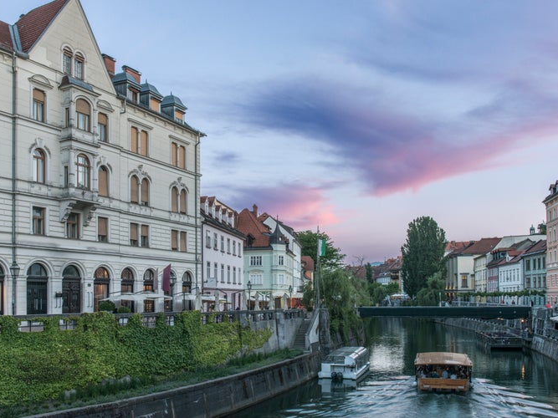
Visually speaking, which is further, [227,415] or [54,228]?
[54,228]

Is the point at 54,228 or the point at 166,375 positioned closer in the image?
the point at 166,375

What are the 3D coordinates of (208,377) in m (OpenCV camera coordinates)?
(-3.62, 8.68, 33.86)

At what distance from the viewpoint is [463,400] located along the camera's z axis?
37.9m

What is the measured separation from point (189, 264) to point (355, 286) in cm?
2668

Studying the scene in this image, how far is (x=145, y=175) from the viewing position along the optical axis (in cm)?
4917

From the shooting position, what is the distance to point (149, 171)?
49.7 m

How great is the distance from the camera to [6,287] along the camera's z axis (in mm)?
36963

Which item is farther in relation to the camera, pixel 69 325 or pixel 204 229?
pixel 204 229

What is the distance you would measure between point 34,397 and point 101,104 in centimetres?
2381

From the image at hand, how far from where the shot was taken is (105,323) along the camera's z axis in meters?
30.0

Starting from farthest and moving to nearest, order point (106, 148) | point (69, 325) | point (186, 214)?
1. point (186, 214)
2. point (106, 148)
3. point (69, 325)

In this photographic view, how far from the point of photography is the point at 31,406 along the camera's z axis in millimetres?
25083

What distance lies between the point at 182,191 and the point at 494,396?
28362mm

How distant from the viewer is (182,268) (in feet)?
175

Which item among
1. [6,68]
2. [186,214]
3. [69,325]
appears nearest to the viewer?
[69,325]

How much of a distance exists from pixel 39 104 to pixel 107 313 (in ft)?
53.3

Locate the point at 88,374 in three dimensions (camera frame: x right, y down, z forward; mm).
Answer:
(-8157, 7066, 28089)

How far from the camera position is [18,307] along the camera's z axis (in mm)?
37060

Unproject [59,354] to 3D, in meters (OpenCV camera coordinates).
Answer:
(-9.05, 6.02, 27.10)

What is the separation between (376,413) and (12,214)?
23.0 meters

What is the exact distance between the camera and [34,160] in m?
39.4

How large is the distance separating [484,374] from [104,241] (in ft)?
98.0
